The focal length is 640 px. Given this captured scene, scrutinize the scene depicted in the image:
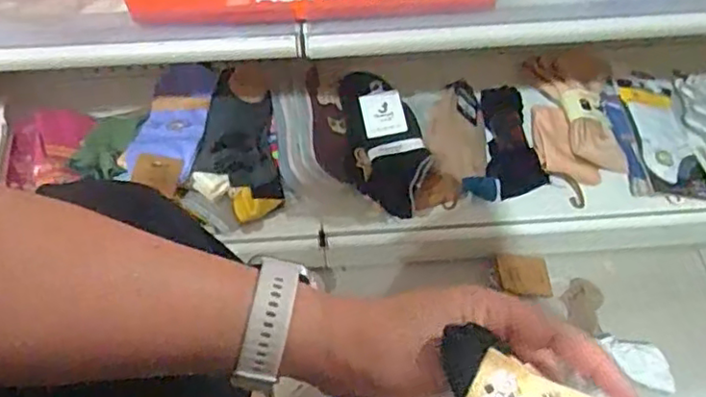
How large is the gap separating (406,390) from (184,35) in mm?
453

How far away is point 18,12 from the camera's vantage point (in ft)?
1.949

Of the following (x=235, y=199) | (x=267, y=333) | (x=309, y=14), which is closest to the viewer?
(x=267, y=333)

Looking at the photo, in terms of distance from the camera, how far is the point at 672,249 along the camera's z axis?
3.017ft

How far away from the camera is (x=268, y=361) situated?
313 millimetres

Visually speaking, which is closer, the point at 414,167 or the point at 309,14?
the point at 309,14

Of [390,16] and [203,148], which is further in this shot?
[203,148]

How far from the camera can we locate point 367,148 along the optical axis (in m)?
0.860

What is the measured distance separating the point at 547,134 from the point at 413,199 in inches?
8.44

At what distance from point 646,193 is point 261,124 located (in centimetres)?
52.3

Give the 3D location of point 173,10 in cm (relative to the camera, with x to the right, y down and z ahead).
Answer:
(-17.0, -17.9, 60.6)

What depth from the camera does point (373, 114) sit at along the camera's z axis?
0.895 metres

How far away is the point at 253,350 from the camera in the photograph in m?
0.311

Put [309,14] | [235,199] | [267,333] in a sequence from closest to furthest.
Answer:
[267,333] < [309,14] < [235,199]

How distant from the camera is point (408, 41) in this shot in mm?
633

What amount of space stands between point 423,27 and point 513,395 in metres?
0.424

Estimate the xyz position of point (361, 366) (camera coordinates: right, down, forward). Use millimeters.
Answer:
(4, 81, 306)

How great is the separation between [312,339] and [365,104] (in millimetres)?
631

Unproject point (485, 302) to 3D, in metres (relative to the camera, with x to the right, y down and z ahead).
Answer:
(0.066, 0.052, 0.318)

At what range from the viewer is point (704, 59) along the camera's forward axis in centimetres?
97.7

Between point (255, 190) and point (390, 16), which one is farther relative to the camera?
point (255, 190)

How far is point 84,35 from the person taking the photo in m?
0.612

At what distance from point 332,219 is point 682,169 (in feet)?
1.545
